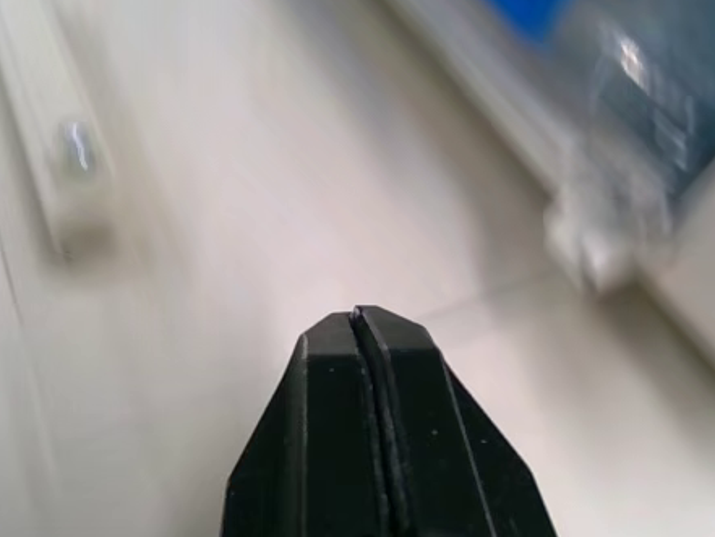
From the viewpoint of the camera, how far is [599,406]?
16.4 centimetres

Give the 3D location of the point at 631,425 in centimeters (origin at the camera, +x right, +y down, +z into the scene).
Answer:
(6.8, 3.9, 16.2)

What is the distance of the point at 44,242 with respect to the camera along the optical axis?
0.174 metres

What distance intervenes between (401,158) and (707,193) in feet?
0.307

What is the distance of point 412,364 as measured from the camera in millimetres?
73

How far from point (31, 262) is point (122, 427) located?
0.188 feet

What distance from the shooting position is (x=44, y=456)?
0.460 feet

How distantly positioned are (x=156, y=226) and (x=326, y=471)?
0.448ft

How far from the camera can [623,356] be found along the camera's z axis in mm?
174

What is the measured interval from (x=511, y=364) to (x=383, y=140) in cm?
9.2

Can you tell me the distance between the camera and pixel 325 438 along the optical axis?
6.3 cm

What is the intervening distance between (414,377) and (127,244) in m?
0.128

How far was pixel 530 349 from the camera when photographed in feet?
0.565

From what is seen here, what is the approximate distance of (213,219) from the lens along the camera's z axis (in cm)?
18.6

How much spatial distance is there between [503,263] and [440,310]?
2.7cm

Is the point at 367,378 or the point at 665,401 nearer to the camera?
the point at 367,378

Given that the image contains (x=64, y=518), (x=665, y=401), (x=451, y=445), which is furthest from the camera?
(x=665, y=401)

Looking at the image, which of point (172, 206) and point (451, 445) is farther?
point (172, 206)

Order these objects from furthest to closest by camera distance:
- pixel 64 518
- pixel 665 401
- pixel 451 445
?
pixel 665 401 > pixel 64 518 > pixel 451 445

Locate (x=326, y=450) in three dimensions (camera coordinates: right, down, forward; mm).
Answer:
(-3, 18, 62)

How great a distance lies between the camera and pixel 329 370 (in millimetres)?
71

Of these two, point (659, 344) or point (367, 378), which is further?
point (659, 344)

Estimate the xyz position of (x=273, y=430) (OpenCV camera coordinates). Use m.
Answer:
(-0.009, 0.018, 0.069)
